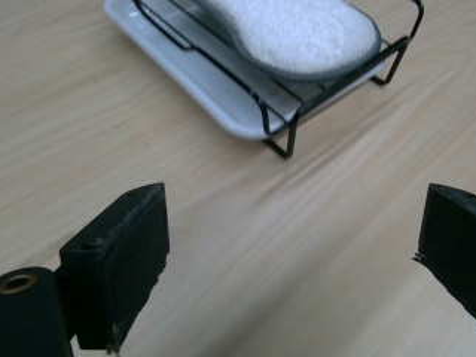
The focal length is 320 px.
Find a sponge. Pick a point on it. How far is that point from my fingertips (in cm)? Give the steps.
Where the fingertips would meet: pixel (293, 200), depth ≈ 11.4 cm
Sponge: pixel (307, 40), depth ≈ 19.1 cm
Forward = object depth - fingertip depth = 19.1 - 11.4 = 7.7 cm
Right of the fingertips ≈ 1.5 cm
Down from the fingertips ≈ -8.9 cm
Straight-line distance = √(forward² + right² + down²) = √(7.7² + 1.5² + (-8.9)²) = 11.9 cm
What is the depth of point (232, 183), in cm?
19.5
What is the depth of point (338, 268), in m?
0.171
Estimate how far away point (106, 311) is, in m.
0.066
